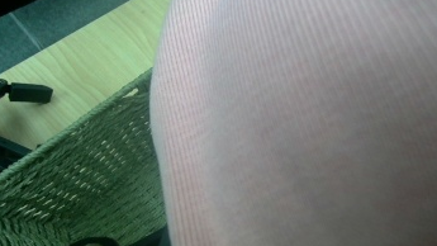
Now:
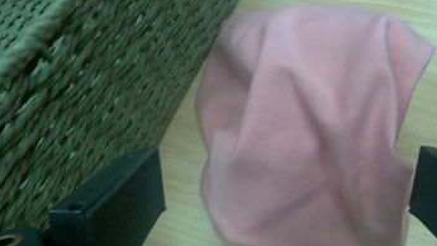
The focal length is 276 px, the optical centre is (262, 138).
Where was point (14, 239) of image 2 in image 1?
on the gripper
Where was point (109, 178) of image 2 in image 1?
on the gripper
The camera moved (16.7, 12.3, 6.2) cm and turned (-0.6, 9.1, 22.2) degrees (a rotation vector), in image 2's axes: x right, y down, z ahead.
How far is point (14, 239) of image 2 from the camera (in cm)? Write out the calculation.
In image 1: it moves with the camera, so can't triangulate
Depth ≈ 5.3 cm
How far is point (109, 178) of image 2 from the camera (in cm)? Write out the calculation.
In image 1: it moves with the camera, so can't triangulate
Depth ≈ 6.9 cm
